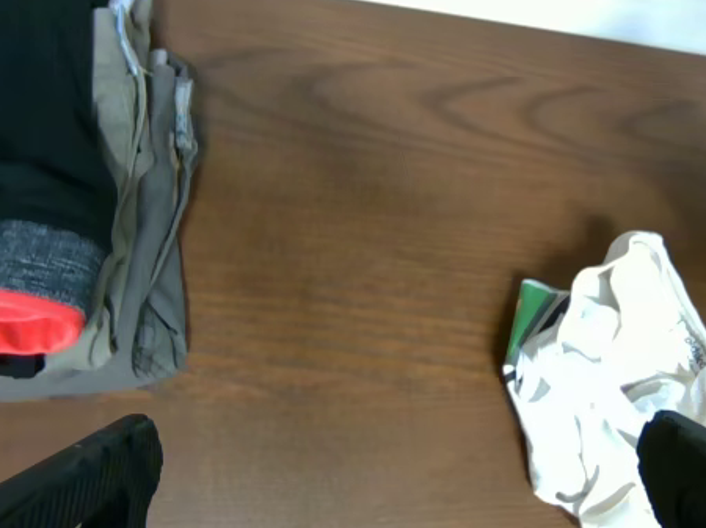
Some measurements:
[request] To nudge the red strip seen at 2,321 with the gripper, which way should the gripper head, left or right, from the camera's view?
[reply] left
[request] To centre the cloth seen at 615,358 in the frame, would a left or right pan of the camera help?
[reply] right
[request] The red strip seen at 2,321 never gets reached by a sideways scan starting at the image centre if the scan goes which way, left or right?
[reply] right
